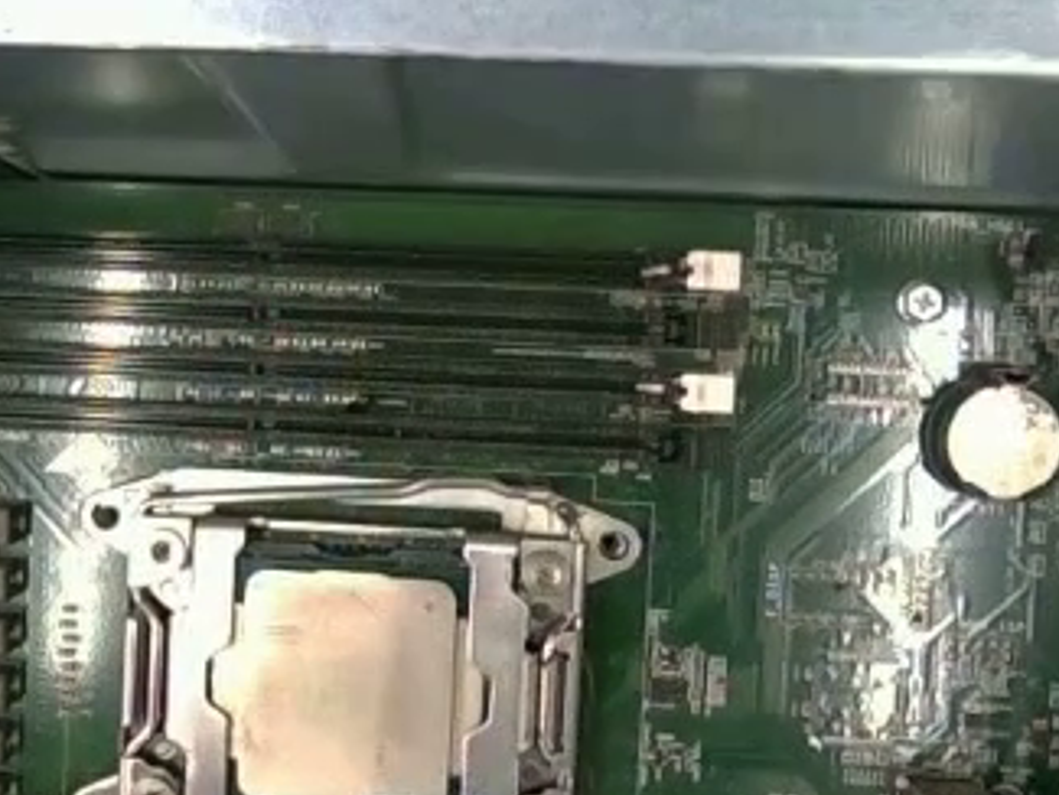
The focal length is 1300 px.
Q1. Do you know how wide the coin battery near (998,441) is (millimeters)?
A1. 25

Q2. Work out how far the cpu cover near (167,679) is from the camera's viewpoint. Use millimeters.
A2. 238

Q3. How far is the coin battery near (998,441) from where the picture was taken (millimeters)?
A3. 224

